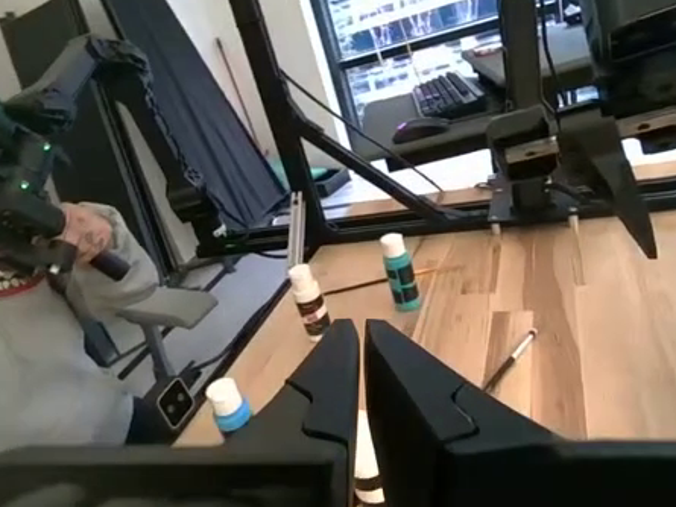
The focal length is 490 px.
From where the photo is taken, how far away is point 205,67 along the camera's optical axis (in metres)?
3.397

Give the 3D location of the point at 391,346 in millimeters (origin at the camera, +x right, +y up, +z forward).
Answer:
(9, -16, 87)

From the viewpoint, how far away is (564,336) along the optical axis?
1.697 feet

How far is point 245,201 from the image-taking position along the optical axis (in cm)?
353.1

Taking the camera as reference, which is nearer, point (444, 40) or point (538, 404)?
point (538, 404)

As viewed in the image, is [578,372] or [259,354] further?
[259,354]

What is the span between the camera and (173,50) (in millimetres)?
3098

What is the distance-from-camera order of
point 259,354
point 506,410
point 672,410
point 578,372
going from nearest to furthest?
point 506,410, point 672,410, point 578,372, point 259,354

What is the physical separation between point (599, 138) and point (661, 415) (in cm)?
26.2

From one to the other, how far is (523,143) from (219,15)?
389.6cm

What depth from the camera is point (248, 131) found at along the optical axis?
3.867 m

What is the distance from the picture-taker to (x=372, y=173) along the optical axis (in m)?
0.801

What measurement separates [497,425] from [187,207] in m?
0.971

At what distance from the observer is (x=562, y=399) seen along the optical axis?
44.6cm

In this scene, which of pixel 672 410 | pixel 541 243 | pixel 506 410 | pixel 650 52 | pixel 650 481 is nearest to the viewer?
pixel 650 481

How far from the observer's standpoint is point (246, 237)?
1.003m

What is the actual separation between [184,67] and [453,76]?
2.284 meters

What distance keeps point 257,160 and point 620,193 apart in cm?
364.8

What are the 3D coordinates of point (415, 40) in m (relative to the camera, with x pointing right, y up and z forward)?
(0.545, 1.512, 3.492)

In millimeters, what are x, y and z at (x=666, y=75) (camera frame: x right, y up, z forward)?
(177, 96, 270)

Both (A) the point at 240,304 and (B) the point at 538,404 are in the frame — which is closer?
(B) the point at 538,404

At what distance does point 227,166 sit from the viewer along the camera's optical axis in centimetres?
339.7

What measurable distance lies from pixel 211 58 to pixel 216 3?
1.370 feet
